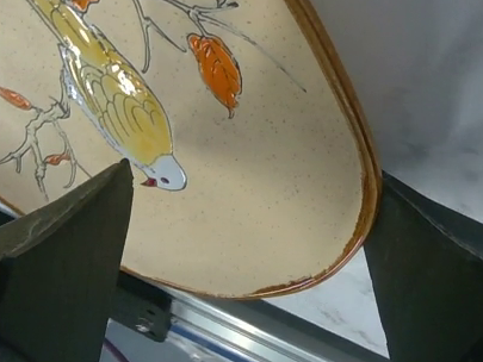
Using the pale plate at (x=86, y=8) as the origin, is the bird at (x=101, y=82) up or down along the image's vertical axis? -> Down.
To avoid the bird, does the gripper go right or left? -> Right.
From the camera's view, does the pale plate at (x=86, y=8) sit left or right of the gripper? -> Left.
